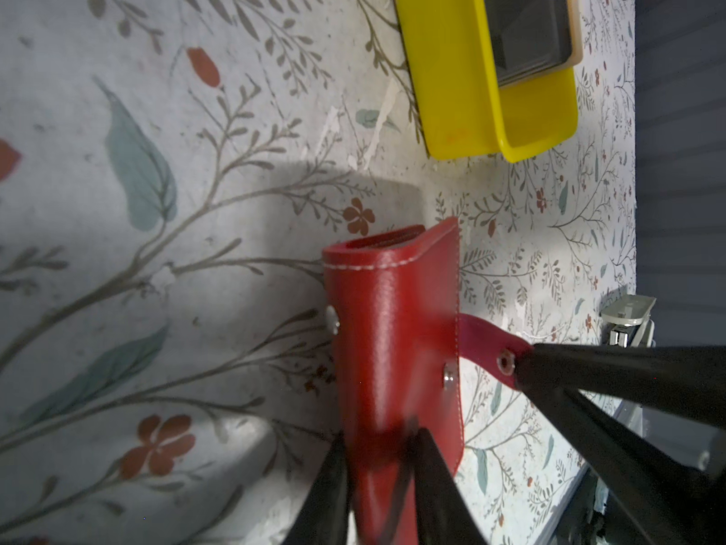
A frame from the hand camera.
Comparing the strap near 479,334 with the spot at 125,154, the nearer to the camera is the spot at 125,154.
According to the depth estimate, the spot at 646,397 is 8.3 cm from the camera.
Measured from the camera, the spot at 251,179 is 9.5 cm away.
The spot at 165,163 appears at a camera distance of 8.2 cm.
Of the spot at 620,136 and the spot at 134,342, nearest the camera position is the spot at 134,342.
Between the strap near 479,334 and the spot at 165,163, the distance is 12.2 cm.
